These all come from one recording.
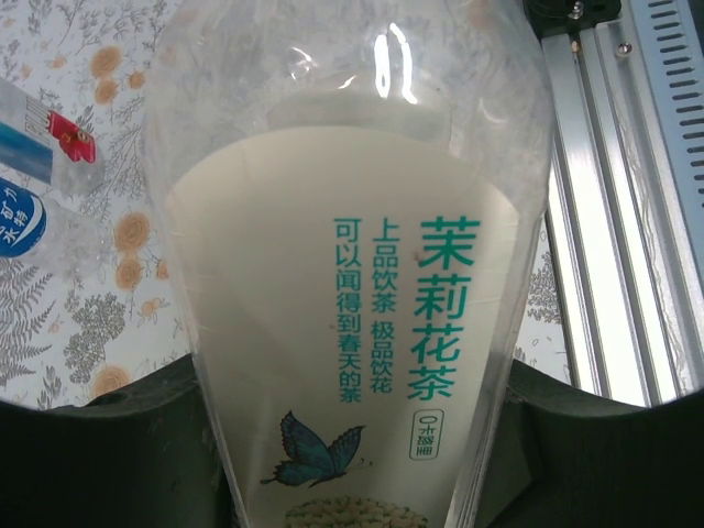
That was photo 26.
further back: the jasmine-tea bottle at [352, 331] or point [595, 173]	Point [595, 173]
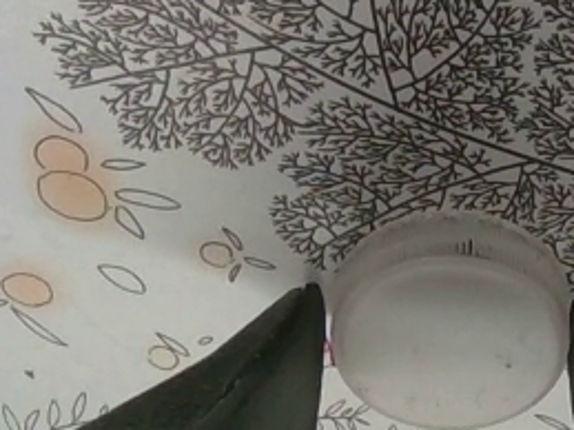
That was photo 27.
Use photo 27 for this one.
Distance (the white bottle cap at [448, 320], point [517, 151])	1.1 inches
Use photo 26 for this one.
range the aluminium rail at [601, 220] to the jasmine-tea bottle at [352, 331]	12.9 inches
